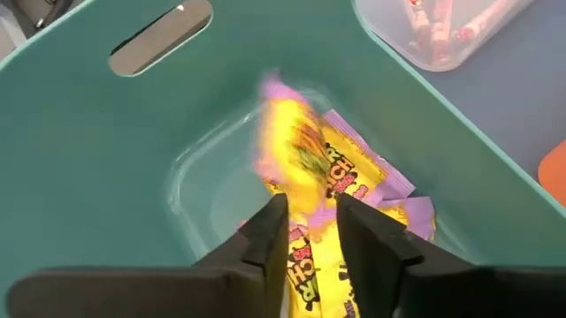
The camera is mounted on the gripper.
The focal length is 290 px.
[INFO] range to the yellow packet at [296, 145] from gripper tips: 0.062 meters.
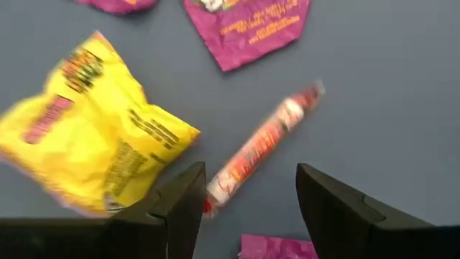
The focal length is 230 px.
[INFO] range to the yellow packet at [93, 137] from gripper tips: 0.074 meters.
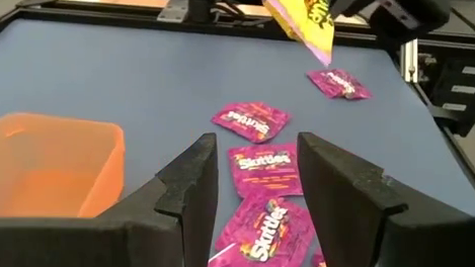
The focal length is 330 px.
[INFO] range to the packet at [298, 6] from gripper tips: 0.128 meters.
